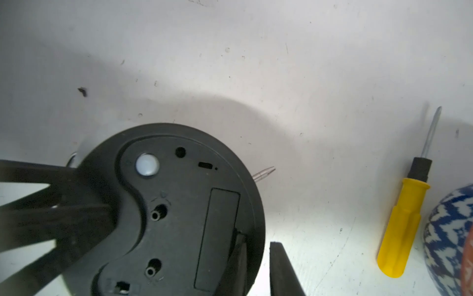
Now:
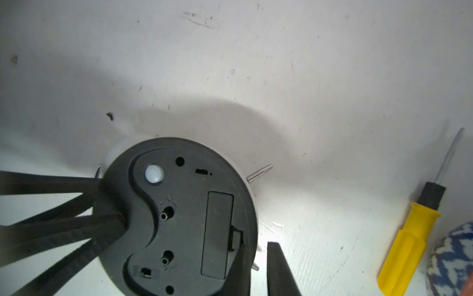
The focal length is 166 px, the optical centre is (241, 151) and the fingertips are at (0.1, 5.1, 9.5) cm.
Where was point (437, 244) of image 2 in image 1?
[430, 213]
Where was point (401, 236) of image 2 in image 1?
[396, 213]
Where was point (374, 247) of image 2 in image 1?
[372, 226]
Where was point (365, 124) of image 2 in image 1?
[356, 106]
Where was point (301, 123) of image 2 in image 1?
[295, 107]
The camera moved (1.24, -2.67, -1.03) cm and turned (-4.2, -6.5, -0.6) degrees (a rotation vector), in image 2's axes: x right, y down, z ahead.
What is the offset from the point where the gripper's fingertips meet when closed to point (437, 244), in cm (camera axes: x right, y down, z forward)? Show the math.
In image 1: (430, 213)
Lens distortion: small
Without the rotation = (430, 213) rotated by (4.2, 6.5, 0.6) degrees = (473, 210)
Shift in x = 473 - 437 = 36 px
Pixels from centre = 473 - 241 = 232 px
Depth = (focal length * move right - pixels from centre * move ahead) / shift = (166 * 1.24 - 232 * (-1.03)) / 36 = (205.84 - (-238.96)) / 36 = 444.8 / 36 = 12.4 cm
Right of the camera ≈ 14.8 cm
Down from the camera ≈ 6.5 cm
Offset = (right, down, depth) - fingertips = (14.8, 6.5, 12.4) - (0.1, 5.1, 9.5) = (14.7, 1.4, 2.9) cm
Is that point where the fingertips would close? no
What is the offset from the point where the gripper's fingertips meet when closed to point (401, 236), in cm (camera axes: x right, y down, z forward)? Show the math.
In image 1: (396, 213)
Lens distortion: small
Without the rotation = (396, 213) rotated by (4.2, 6.5, 0.6) degrees = (430, 208)
Shift in x = 430 - 401 = 29 px
Pixels from centre = 430 - 241 = 189 px
Depth = (focal length * move right - pixels from centre * move ahead) / shift = (166 * 1.24 - 189 * (-1.03)) / 29 = (205.84 - (-194.67)) / 29 = 400.51 / 29 = 13.8 cm
Right of the camera ≈ 13.4 cm
Down from the camera ≈ 6.7 cm
Offset = (right, down, depth) - fingertips = (13.4, 6.7, 13.8) - (0.1, 5.1, 9.5) = (13.3, 1.6, 4.3) cm
Is that point where the fingertips would close? no
